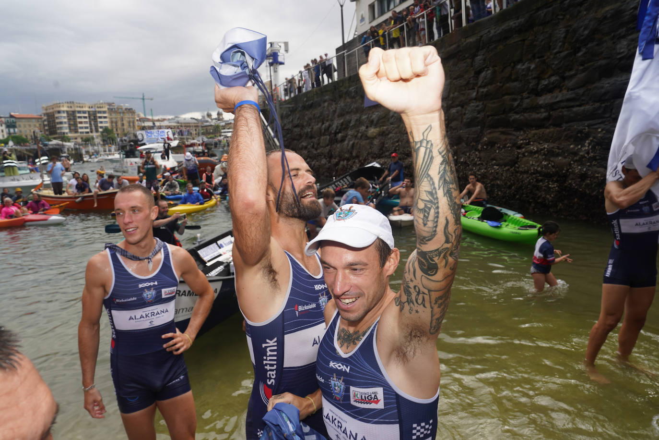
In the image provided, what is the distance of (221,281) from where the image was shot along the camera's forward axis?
579 centimetres

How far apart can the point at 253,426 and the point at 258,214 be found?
1.33 metres

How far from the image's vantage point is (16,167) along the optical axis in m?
25.0

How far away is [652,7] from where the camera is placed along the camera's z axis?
2.98 m

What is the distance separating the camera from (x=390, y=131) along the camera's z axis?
61.2 ft

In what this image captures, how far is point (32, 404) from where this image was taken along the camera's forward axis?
95cm

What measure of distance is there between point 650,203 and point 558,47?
924 centimetres

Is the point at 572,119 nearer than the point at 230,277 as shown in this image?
No

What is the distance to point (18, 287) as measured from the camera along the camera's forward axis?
356 inches

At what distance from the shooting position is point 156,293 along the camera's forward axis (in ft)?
10.1

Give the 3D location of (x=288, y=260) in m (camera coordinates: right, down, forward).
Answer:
(-0.23, 0.22, 2.15)

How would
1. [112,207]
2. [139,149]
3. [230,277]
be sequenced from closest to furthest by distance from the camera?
[230,277] → [112,207] → [139,149]

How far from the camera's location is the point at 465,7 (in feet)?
44.9

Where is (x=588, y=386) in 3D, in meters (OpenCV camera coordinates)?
(2.87, 1.85, 4.30)

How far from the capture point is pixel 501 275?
7.97 meters

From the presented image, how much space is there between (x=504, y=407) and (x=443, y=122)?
4.02 m

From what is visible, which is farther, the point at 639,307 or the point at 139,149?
the point at 139,149

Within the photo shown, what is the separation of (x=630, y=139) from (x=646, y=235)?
1119 mm

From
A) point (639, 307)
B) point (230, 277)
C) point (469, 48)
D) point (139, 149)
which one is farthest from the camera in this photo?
point (139, 149)

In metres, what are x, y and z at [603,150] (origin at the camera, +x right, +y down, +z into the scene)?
(7.00, -1.78, 9.88)

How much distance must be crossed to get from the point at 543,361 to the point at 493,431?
1.55m

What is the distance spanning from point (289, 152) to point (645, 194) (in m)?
3.23

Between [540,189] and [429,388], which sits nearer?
[429,388]
